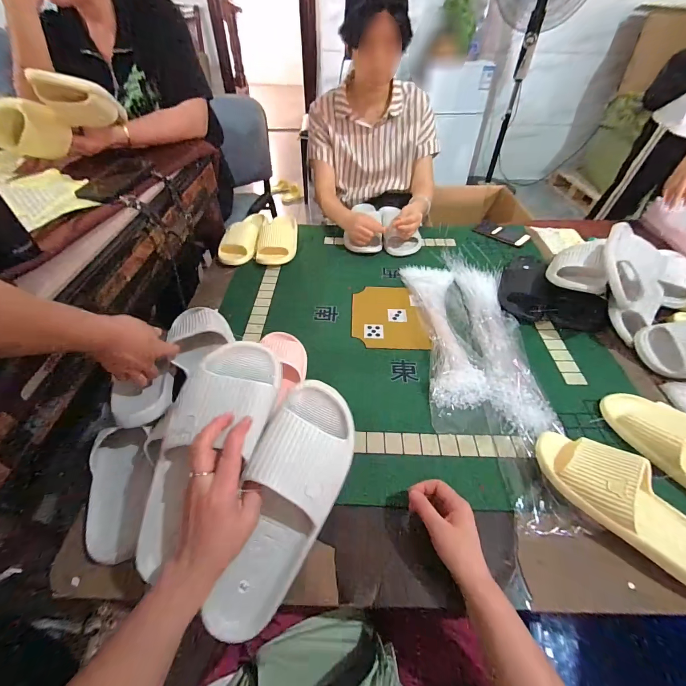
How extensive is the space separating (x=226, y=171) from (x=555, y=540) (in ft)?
4.813

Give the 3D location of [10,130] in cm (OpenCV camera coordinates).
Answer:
(-67.3, -43.1, 67.2)

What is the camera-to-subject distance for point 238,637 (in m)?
0.352

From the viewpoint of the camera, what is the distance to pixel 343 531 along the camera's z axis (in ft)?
1.561

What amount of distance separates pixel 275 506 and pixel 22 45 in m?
1.204

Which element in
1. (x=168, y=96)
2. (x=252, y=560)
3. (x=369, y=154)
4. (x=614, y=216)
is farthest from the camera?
(x=614, y=216)

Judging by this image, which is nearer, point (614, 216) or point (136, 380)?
point (136, 380)

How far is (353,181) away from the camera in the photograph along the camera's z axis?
47.20 inches

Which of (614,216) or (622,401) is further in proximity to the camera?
(614,216)

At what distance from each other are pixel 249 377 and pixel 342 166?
101.6 centimetres

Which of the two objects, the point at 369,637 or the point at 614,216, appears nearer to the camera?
the point at 369,637

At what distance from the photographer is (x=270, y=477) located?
1.154 feet

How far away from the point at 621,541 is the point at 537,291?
1.683 feet

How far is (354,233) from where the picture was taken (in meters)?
0.960

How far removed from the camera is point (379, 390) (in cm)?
65.2

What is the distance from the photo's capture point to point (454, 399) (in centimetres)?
60.9

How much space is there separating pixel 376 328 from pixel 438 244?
43.8cm

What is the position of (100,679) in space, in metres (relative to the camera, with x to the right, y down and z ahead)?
(-0.213, 0.296, 0.292)

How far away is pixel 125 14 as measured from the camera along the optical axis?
2.857ft

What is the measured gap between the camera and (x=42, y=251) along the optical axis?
0.500m

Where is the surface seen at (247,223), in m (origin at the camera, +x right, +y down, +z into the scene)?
(-0.285, -0.356, 0.993)

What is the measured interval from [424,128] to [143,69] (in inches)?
33.65

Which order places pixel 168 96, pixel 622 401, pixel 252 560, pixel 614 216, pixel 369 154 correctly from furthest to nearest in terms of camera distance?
pixel 614 216, pixel 369 154, pixel 168 96, pixel 622 401, pixel 252 560
